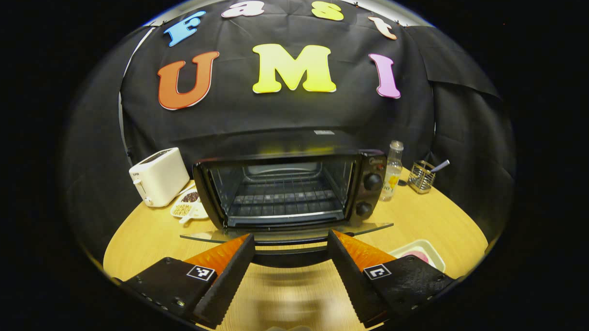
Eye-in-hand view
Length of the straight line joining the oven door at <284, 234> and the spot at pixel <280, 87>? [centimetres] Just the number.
57.3

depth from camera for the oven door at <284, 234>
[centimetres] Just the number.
29.1

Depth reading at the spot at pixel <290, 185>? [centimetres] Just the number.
41.5

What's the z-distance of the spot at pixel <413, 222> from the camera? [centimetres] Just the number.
28.2

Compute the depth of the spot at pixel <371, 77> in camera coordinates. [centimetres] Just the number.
55.8

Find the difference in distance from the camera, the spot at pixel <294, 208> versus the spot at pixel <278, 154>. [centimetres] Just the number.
9.8

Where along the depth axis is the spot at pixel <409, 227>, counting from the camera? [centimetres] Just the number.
27.1

